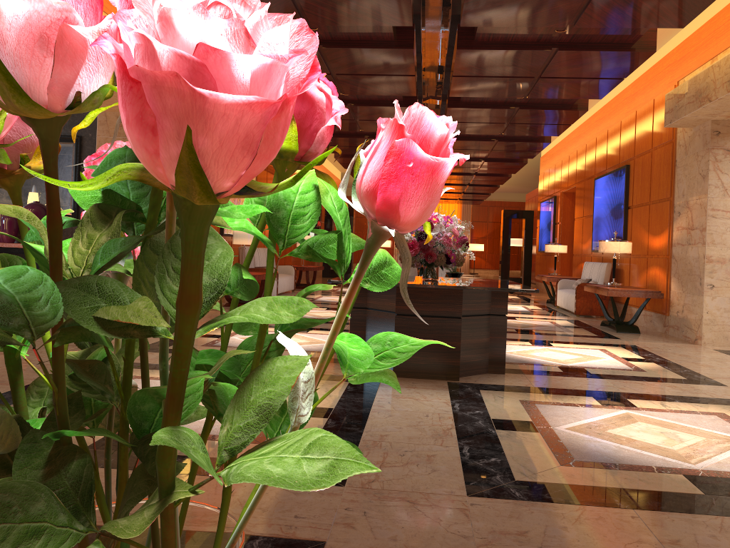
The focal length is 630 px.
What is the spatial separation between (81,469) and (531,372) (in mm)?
5469

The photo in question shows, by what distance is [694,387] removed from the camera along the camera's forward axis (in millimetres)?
5037

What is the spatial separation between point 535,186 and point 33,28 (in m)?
29.7

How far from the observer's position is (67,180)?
9.81 m

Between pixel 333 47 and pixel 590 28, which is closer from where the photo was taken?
pixel 590 28

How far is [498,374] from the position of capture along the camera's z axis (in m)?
5.26

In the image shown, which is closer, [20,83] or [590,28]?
[20,83]

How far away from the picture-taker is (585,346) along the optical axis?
23.5ft

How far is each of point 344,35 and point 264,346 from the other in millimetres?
7096

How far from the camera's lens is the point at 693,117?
756 cm

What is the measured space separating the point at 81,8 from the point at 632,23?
6797mm

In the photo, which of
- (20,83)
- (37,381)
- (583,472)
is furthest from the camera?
(583,472)

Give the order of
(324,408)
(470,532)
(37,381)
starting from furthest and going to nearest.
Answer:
(324,408) → (470,532) → (37,381)

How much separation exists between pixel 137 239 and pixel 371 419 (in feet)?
11.7

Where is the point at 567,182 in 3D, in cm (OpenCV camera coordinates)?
(485, -158, 1509)

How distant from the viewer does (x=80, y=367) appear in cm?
35

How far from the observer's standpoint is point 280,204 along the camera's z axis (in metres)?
0.38

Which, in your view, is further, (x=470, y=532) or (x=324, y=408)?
(x=324, y=408)

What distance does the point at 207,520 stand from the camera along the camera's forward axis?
401mm

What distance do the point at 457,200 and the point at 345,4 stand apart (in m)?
21.6

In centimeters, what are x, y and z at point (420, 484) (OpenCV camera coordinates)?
(24, 100, 269)

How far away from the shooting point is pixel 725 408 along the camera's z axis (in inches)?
171

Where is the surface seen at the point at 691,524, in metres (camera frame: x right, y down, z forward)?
(1.24, 1.05, 2.40)
